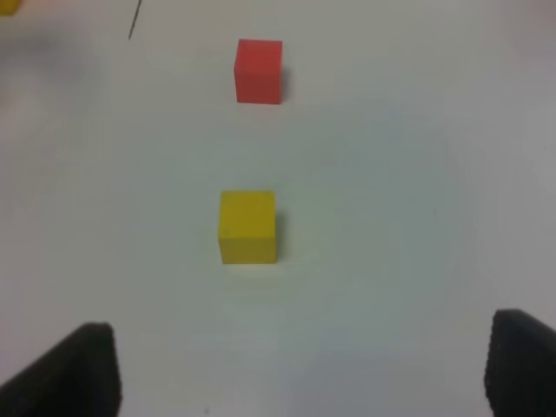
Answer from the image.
Query: How far off is the loose yellow cube at pixel (247, 225) from pixel (348, 125)? (in mm) Number only.
Result: 163
Query: How far off is pixel (537, 158) from the loose red cube at pixel (260, 70)? (in mm) Number only.
Result: 244
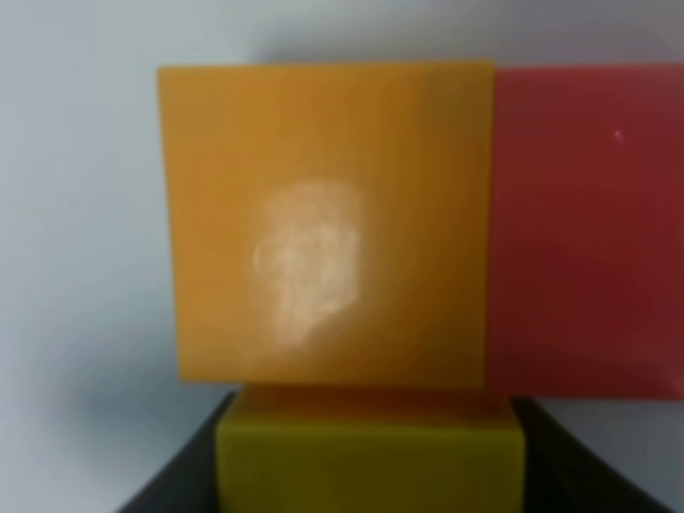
Query: How far off is pixel (271, 430) from the scuffed orange cube at pixel (326, 222)? (in mm) Number only.
Result: 34
Query: How far off is the matte yellow cube at pixel (369, 460) from pixel (128, 81)? (in mm) Number only.
Result: 81
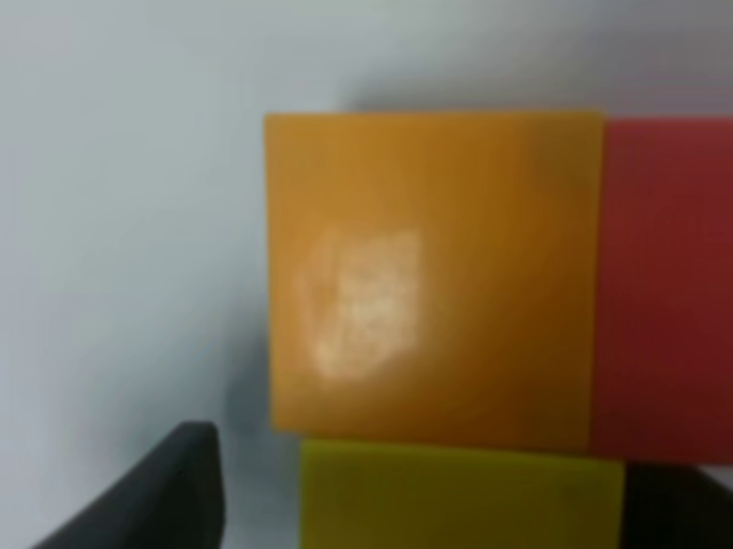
Query: How far off is the orange block at pixel (435, 276) from pixel (636, 170)? (in mm) Number only.
Result: 28
Query: How far off is the red block at pixel (664, 287) from pixel (393, 408)? (in mm) Number only.
Result: 39
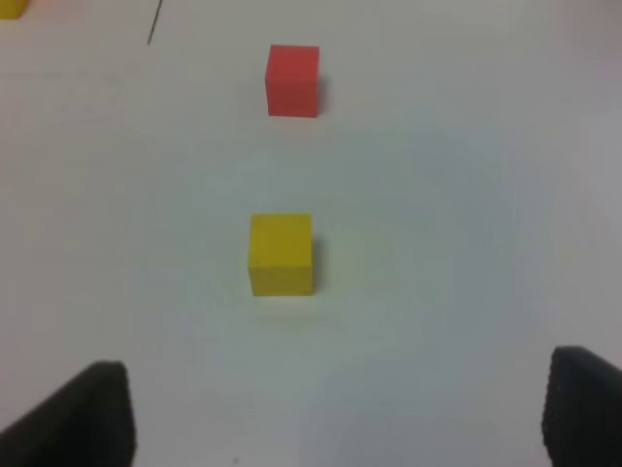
Query: How far off is the yellow cube at pixel (281, 254) from pixel (387, 299)? (in mm) Number only.
Result: 79
Query: How far off is pixel (54, 221) from the red cube at pixel (293, 80)? (in mm) Number only.
Result: 200
